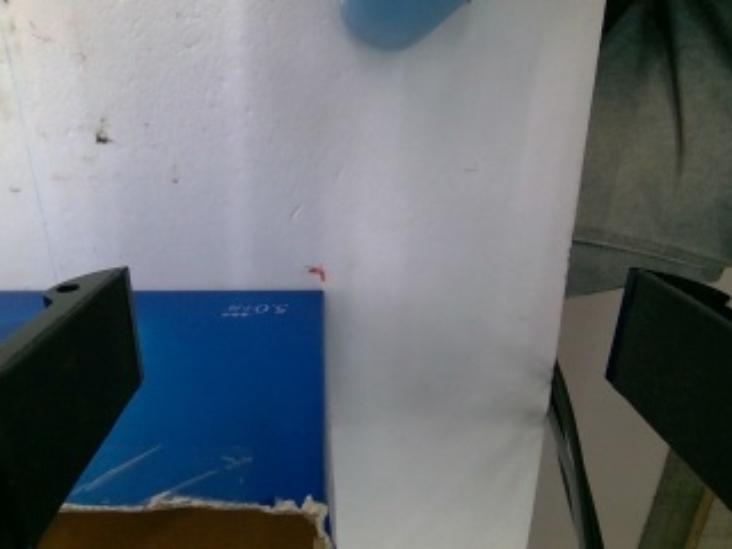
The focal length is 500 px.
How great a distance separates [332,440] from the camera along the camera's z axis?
0.318 meters

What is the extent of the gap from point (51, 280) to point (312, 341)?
163 millimetres

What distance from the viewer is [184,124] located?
0.823ft

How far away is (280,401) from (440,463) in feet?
0.606

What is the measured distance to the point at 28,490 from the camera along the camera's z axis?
63 mm

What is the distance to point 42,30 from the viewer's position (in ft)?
0.759

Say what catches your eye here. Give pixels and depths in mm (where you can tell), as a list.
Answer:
- box (223, 387): 188 mm
- bottle (394, 19)

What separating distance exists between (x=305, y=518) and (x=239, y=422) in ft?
0.150

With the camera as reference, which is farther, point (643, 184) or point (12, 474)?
point (643, 184)

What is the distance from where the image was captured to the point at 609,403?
1.124m

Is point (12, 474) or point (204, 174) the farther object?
point (204, 174)

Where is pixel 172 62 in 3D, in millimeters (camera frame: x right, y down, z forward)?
(-97, -106, 241)

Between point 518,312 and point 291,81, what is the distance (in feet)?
0.597

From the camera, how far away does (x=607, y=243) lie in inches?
14.01

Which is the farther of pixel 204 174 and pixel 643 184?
pixel 643 184

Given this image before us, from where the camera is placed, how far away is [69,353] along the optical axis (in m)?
0.073

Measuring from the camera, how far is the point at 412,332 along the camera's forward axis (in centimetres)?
29.8

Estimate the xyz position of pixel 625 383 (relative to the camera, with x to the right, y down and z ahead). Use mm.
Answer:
(49, 21, 98)
